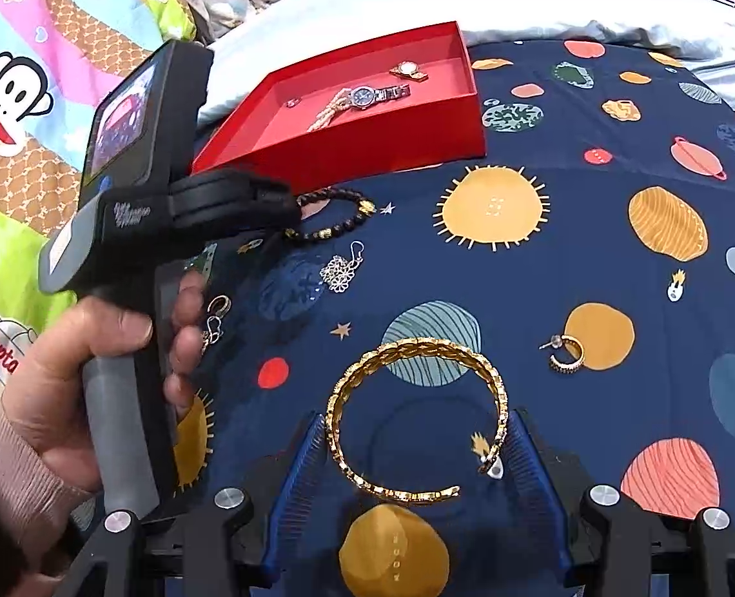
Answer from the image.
Say which is more distant from the camera: point 547,13 or point 545,317.
A. point 545,317 B. point 547,13
B
Depth-wise, how much farther is point 344,78 than point 520,325?
A. 262 mm B. 568 mm
A
Which one's further back, point 642,364 or point 650,36?
A. point 642,364 B. point 650,36
B
Is the gap between the camera and point 191,225 smaller than 300 mm?
A. No B. Yes
B
Estimate the real-world distance between point 520,325 and point 642,364.
A. 61 mm B. 110 mm
A
If you measured straight from point 191,225 to point 650,36 with a ruler, what would you get?
A. 361 mm B. 522 mm
B
